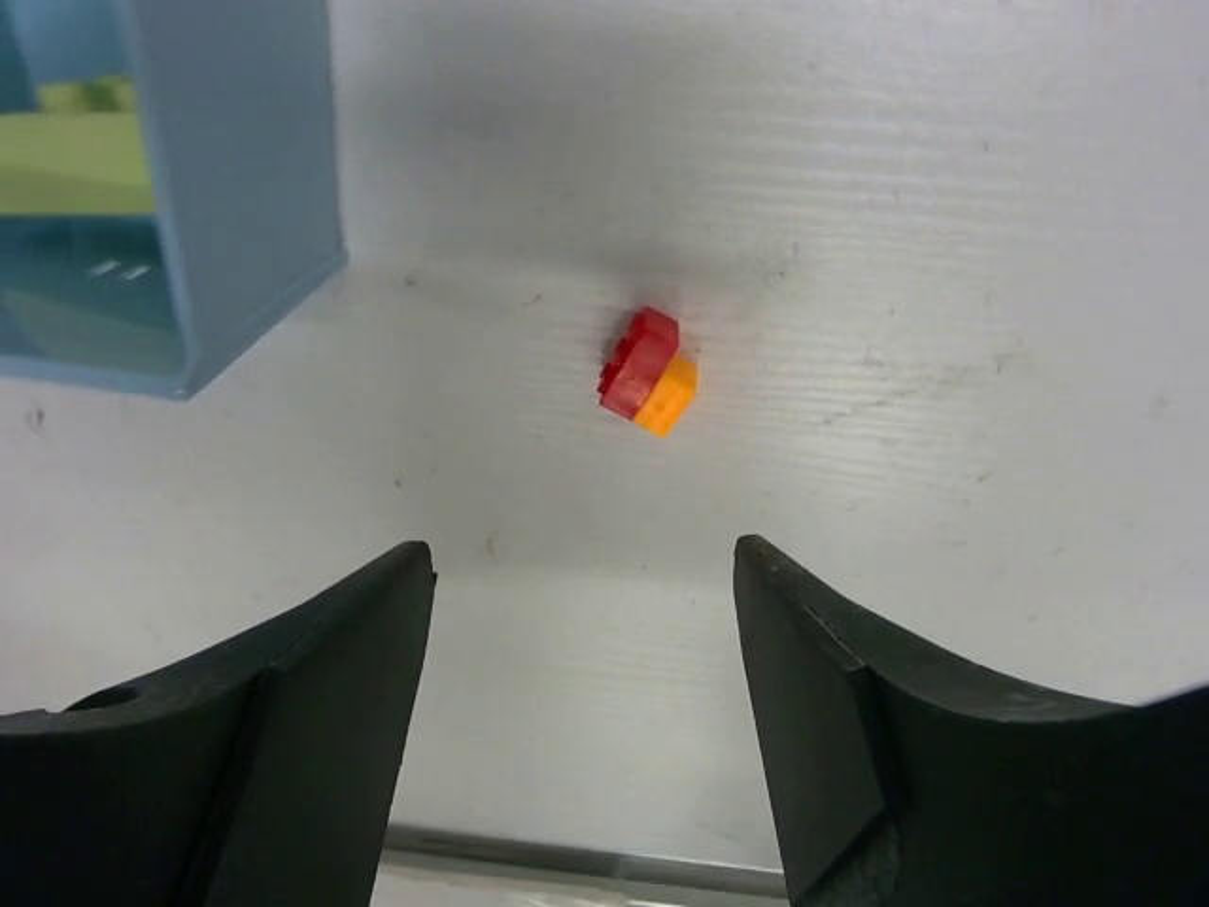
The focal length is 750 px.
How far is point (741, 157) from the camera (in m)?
0.17
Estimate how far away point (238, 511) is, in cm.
23.3
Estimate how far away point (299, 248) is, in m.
0.16
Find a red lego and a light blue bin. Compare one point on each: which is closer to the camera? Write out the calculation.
Red lego: pixel (648, 344), depth ≈ 18.4 cm
Light blue bin: pixel (123, 301), depth ≈ 14.8 cm
Depths: 14.8 < 18.4
Closer: light blue bin
